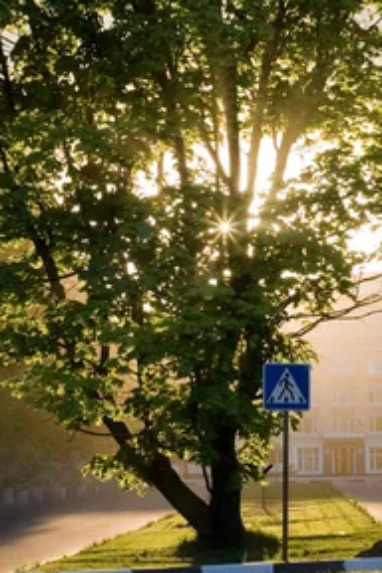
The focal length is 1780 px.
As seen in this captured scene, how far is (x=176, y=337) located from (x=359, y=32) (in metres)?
6.10

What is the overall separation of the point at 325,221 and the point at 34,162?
401 cm

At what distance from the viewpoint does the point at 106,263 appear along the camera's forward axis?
78.6ft

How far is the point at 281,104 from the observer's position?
82.6ft

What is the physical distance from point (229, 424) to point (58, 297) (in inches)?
125

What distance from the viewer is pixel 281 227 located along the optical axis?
77.7 feet

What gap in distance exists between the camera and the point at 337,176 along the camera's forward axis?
23.7 meters

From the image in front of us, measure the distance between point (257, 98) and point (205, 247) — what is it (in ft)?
10.0

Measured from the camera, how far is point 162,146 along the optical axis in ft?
83.9

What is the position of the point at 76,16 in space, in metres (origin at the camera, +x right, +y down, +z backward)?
(-1.59, -3.74, -24.54)

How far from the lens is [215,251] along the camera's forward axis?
79.8 ft

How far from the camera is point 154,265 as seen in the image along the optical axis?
23157 millimetres

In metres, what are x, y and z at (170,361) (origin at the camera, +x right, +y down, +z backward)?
(-0.28, 0.99, -23.61)

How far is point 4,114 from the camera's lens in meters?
26.2

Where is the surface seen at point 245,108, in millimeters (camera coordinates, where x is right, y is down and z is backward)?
(837, -2722, -27087)

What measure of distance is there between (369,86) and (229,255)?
321 centimetres

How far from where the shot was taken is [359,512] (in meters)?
43.8

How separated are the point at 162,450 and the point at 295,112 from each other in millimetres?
5174
